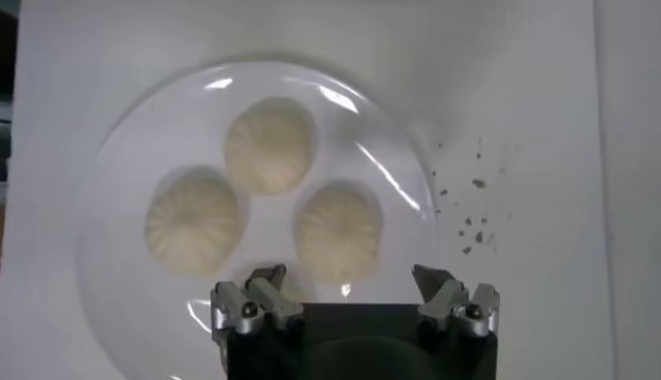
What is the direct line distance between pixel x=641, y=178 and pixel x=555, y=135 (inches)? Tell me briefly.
I'd say 3.6 inches.
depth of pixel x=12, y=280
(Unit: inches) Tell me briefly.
That's 11.5 inches.
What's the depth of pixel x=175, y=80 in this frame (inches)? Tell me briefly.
That's 12.7 inches.
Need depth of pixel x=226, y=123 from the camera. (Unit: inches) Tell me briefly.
Looks like 12.5 inches.
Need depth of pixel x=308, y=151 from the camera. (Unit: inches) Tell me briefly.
Depth: 12.0 inches.
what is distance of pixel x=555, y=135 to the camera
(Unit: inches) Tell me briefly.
It's roughly 14.9 inches from the lens.
